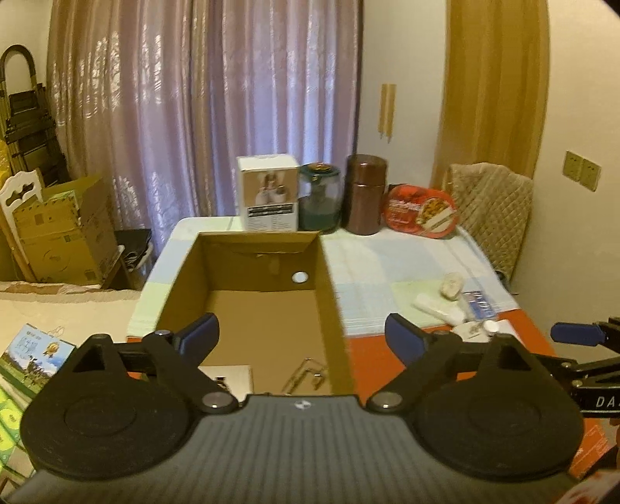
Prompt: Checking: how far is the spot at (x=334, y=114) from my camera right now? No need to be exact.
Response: About 146 centimeters.

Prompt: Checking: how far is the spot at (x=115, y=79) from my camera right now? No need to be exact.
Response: About 113 centimeters.

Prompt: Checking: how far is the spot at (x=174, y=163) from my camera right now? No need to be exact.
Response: About 147 centimeters.

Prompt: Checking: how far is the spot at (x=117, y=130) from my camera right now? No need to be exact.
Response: About 128 centimeters.

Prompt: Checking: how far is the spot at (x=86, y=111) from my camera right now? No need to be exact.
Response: About 118 centimeters.

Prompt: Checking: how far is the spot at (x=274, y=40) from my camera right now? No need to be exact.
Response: About 119 centimeters.

